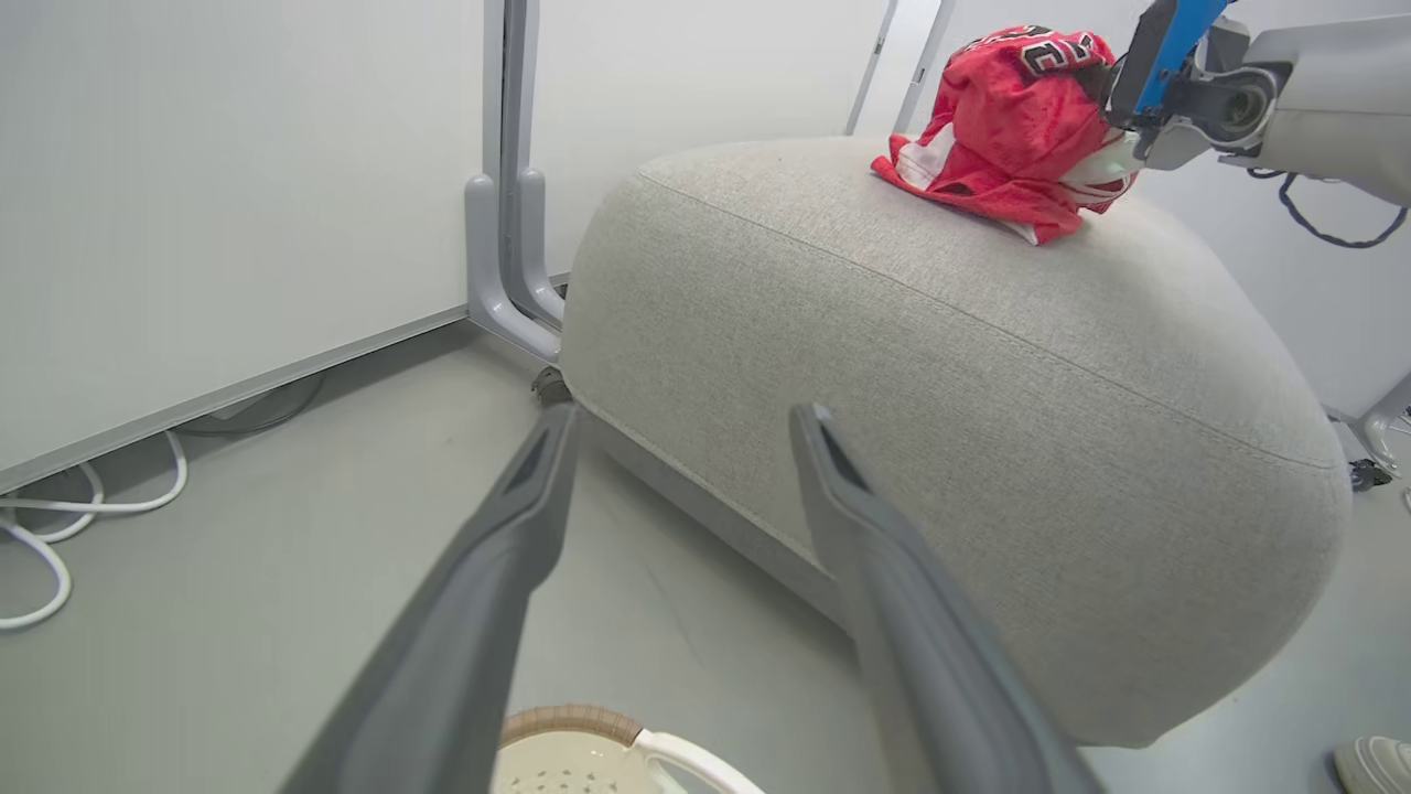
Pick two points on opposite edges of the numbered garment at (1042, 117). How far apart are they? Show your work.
Real span: about 14.1 cm
Edges: (973, 212), (1101, 38)
Span in the image = sqrt((1101 - 973)^2 + (212 - 38)^2) = 216 px
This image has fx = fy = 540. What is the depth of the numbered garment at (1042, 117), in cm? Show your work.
Distance from the camera = focal length * real span / span in the image = 540 * 14.1 / 216 = 35.2 cm
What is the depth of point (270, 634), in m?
0.396
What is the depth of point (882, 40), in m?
1.345
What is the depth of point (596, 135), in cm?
73.3
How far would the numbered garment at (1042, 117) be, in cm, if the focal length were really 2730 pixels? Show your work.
Distance from the camera = focal length * real span / span in the image = 2730 * 14.1 / 216 = 178.2 cm
